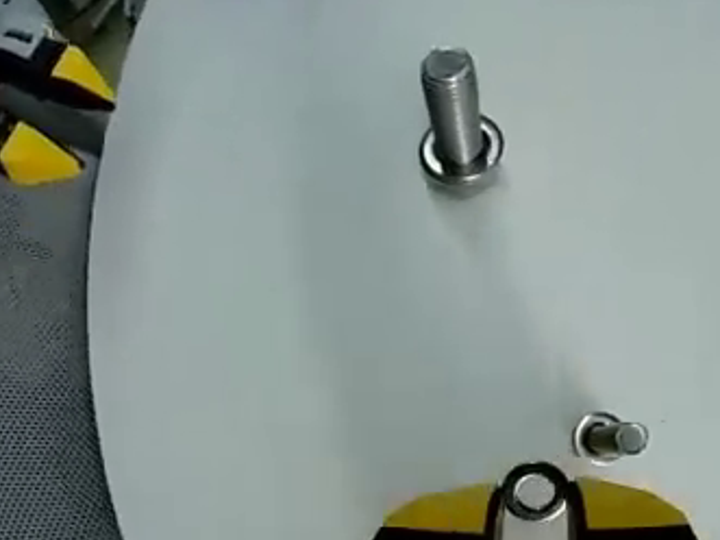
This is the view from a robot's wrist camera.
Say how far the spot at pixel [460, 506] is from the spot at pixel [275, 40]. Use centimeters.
30.1 centimeters or so.
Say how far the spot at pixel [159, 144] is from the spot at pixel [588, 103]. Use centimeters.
26.8 centimeters or so.
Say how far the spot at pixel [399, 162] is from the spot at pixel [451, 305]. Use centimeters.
7.7 centimeters or so.
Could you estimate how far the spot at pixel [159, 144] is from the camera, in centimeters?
Around 28.7 centimeters.
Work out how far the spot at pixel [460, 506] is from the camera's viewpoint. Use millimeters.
Its depth is about 89 millimeters.
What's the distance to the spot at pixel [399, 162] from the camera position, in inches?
8.6 inches.
